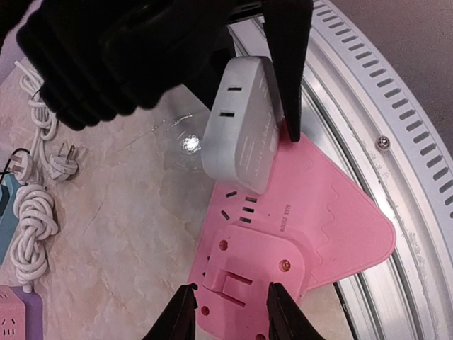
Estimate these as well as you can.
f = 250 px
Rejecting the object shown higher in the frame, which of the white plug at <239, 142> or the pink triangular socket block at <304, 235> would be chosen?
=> the pink triangular socket block
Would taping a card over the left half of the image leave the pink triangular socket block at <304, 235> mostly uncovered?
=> yes
